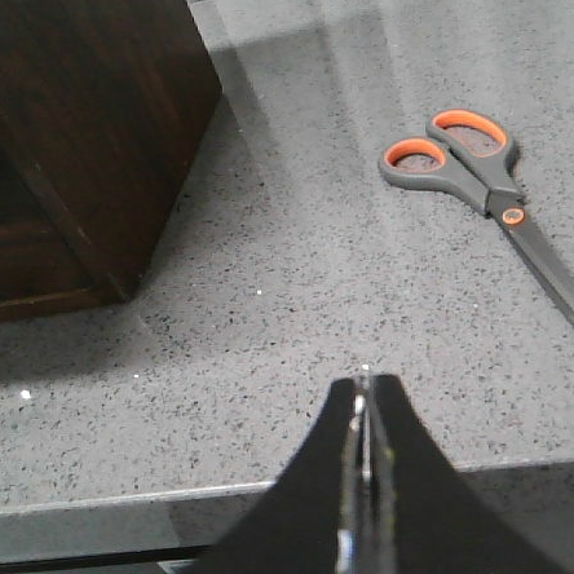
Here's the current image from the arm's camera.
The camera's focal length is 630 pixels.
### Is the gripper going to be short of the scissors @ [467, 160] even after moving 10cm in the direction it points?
yes

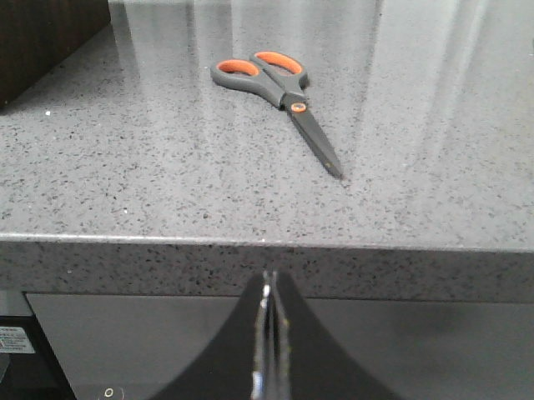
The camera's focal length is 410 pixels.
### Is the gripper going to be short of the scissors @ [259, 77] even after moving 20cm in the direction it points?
yes

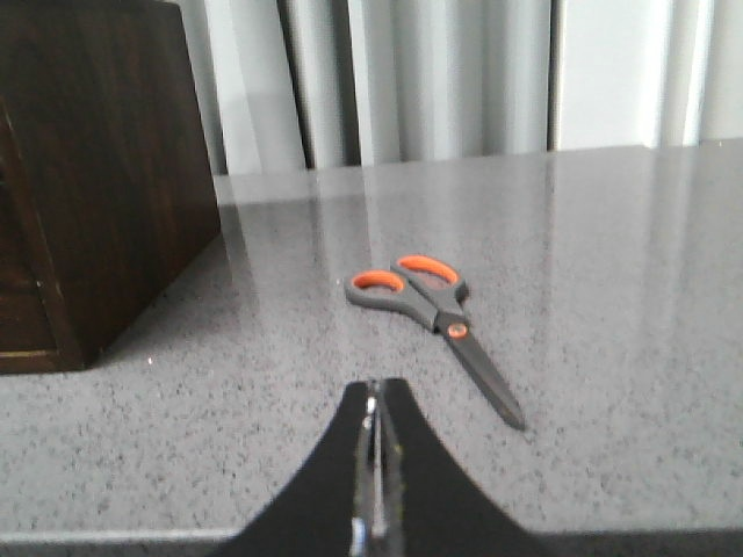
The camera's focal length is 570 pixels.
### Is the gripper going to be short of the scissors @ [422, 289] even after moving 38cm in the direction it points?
no

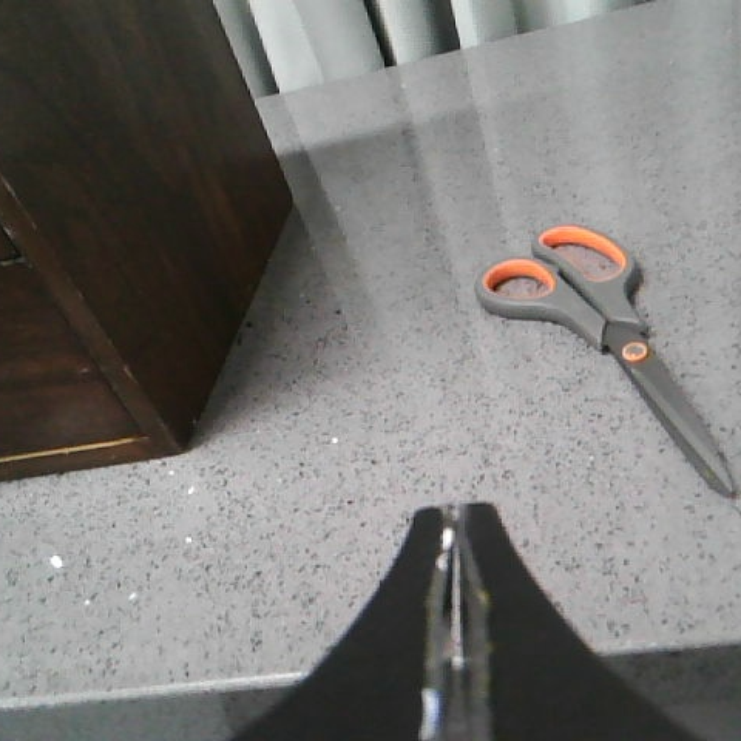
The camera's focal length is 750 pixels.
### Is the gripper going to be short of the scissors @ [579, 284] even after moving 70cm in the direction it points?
no

